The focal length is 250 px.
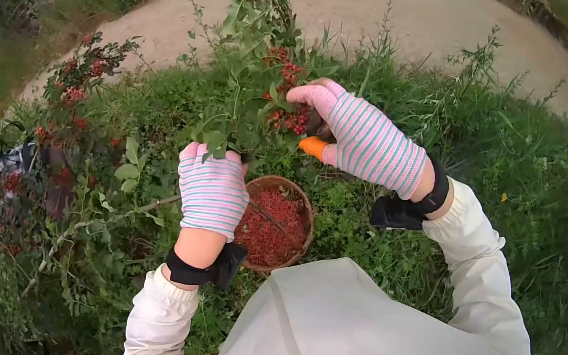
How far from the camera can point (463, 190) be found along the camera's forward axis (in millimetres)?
238

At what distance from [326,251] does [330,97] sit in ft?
3.69

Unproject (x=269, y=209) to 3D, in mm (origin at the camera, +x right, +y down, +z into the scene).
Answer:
(-69, 156, 1199)

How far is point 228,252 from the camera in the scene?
0.981 ft

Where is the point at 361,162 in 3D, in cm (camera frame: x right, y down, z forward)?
(7.4, -1.4, 22.8)

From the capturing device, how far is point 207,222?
0.28 metres

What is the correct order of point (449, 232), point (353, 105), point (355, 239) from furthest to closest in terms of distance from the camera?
point (355, 239), point (449, 232), point (353, 105)

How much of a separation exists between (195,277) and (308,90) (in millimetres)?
244

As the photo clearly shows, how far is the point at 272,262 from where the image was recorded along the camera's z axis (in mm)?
1169

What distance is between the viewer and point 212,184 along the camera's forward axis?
0.903ft

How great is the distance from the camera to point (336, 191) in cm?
112.5

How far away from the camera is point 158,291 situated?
253mm

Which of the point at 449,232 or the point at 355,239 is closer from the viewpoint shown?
the point at 449,232

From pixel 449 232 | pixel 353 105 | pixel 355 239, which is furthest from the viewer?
pixel 355 239

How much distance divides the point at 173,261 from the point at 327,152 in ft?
0.72

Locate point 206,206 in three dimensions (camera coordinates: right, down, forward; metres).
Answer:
(-0.090, 0.033, 0.276)

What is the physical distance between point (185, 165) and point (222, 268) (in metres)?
0.14

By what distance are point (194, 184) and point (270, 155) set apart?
35.34 inches

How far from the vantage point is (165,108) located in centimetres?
124.7

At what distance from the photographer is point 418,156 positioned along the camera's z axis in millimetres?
222

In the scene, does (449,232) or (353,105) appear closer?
(353,105)

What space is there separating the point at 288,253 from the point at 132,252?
89.8cm

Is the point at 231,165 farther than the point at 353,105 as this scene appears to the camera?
Yes
